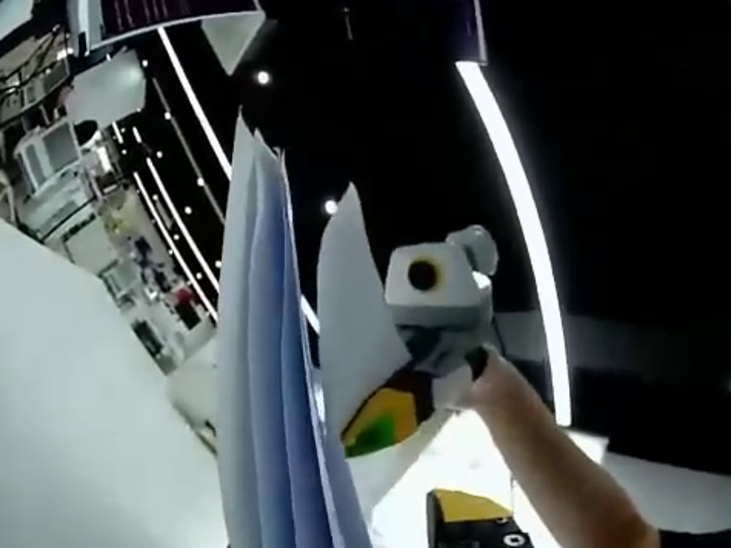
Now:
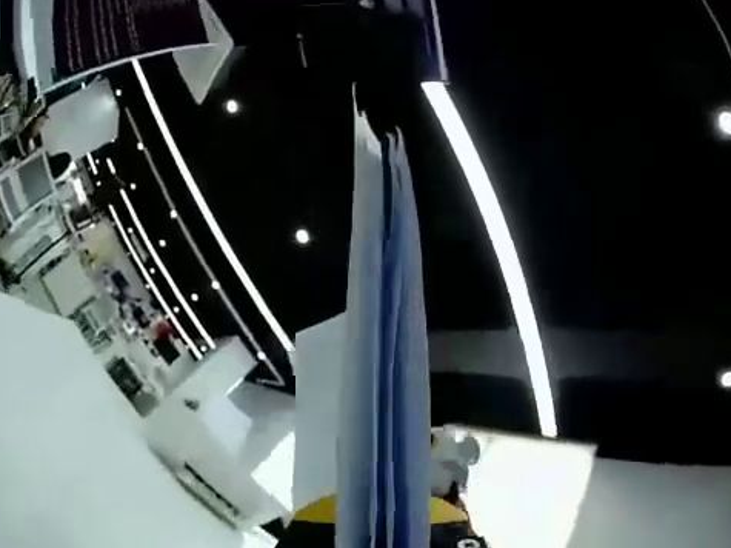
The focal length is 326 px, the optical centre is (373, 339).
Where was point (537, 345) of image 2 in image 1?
[558, 331]
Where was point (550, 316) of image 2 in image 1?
[571, 303]
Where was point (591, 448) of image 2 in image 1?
[603, 441]
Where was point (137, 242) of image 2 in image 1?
[162, 209]
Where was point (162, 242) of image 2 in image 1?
[187, 209]
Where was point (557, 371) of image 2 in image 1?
[576, 360]
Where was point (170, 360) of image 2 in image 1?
[190, 326]
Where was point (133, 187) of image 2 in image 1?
[159, 155]
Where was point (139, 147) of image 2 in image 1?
[166, 116]
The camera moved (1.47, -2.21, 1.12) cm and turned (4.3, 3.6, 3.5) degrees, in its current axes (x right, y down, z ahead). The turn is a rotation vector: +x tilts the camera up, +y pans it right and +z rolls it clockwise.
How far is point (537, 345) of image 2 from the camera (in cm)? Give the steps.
Match in image 1: (558, 331)
Lens distortion: too large to triangulate
Depth: about 201.6 cm
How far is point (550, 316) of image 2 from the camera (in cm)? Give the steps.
Match in image 1: (571, 303)
Lens distortion: too large to triangulate
Depth: about 215.2 cm
